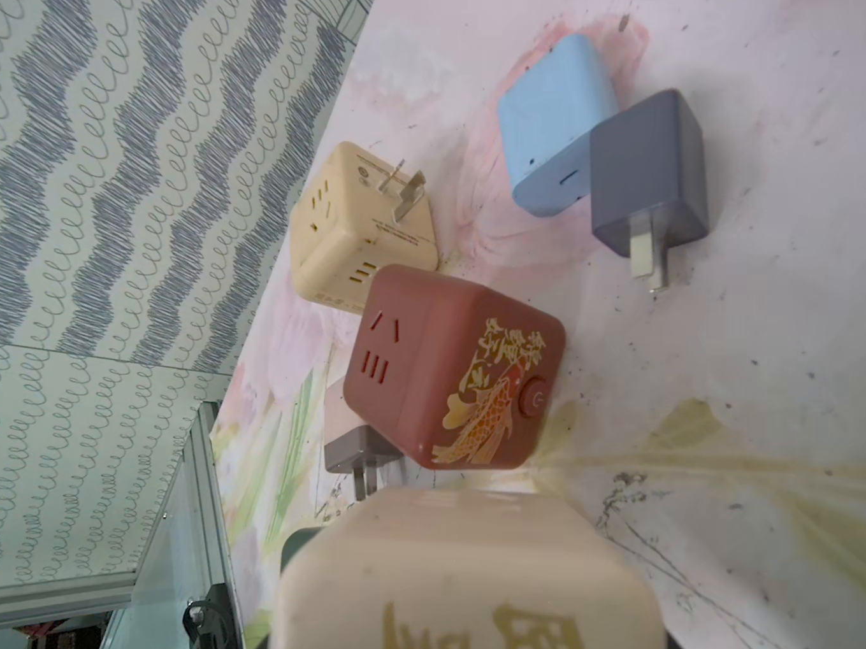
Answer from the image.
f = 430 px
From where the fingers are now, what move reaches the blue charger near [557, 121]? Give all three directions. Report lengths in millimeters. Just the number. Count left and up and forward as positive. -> -34, 91, 108
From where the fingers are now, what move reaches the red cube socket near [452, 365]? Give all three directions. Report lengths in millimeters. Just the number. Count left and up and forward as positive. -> 2, 30, 52
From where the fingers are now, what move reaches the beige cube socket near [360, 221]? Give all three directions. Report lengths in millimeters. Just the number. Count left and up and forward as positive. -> 45, 55, 138
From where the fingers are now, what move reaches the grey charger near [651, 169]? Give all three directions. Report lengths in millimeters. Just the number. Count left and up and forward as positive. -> -55, 80, 70
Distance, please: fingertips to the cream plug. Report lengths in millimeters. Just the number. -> 42
